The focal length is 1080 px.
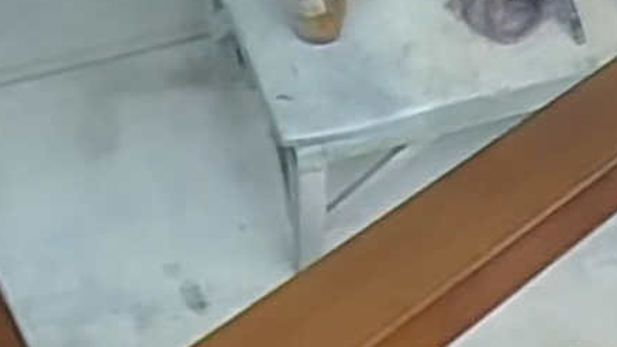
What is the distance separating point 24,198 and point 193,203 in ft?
0.923

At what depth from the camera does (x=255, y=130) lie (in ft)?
6.092

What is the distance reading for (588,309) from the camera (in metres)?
1.755

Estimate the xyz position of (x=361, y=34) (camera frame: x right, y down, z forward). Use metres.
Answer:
(0.076, -0.197, 1.546)

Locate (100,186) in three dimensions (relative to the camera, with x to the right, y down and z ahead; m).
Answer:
(-0.346, 0.023, 1.824)

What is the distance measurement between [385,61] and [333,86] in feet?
0.262

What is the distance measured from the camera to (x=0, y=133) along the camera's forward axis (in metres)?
1.886

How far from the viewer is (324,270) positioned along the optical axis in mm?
313

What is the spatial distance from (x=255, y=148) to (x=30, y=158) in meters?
0.384

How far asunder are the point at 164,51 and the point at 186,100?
0.118m

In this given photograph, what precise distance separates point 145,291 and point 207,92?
1.344 feet

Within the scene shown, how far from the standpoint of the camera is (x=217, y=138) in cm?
186.2

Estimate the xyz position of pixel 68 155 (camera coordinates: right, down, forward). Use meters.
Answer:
(-0.408, -0.029, 1.865)

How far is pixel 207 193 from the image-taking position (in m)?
1.791

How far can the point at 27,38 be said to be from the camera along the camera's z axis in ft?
5.980

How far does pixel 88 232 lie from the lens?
5.791 ft

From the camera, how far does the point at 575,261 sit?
1770 mm

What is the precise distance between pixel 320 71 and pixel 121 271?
47.6 cm
